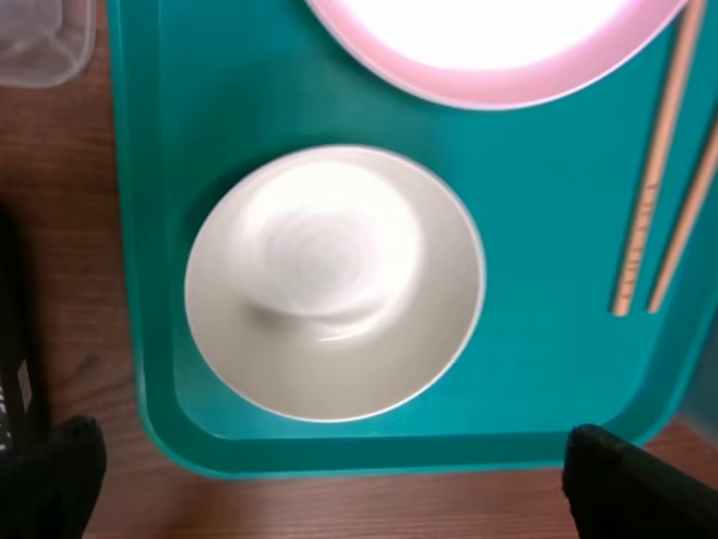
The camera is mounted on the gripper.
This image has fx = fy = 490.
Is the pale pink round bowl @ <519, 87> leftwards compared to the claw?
no

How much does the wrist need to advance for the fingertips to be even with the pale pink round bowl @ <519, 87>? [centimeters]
About 15.2 cm along the axis.

